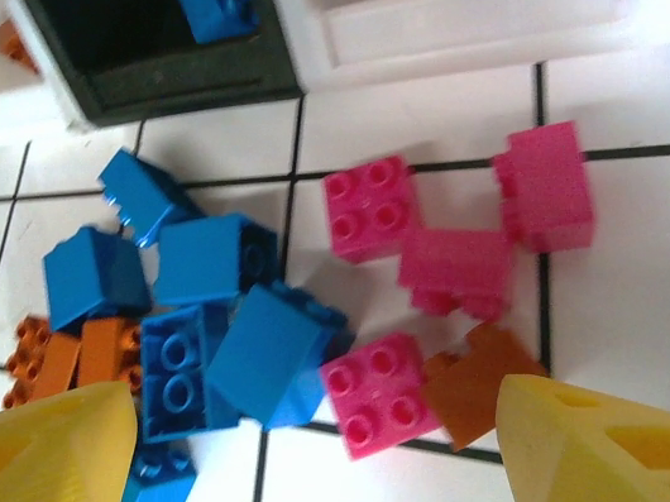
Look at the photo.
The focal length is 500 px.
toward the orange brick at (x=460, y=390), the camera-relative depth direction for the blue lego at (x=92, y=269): closer
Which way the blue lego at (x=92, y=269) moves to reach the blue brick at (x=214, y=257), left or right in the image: right.
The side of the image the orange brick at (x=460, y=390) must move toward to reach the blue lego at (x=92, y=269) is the left.
